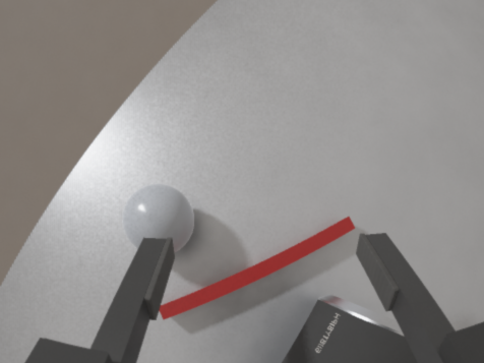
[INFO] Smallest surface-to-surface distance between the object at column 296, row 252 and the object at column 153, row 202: 2.6 centimetres
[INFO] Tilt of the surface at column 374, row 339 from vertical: 65 degrees
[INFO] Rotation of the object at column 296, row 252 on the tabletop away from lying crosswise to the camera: 25 degrees
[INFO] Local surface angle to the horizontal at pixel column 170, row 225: 37 degrees
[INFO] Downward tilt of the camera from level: 75 degrees
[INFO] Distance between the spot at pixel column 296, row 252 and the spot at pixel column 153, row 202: 8.7 centimetres
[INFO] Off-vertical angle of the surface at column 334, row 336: 38 degrees
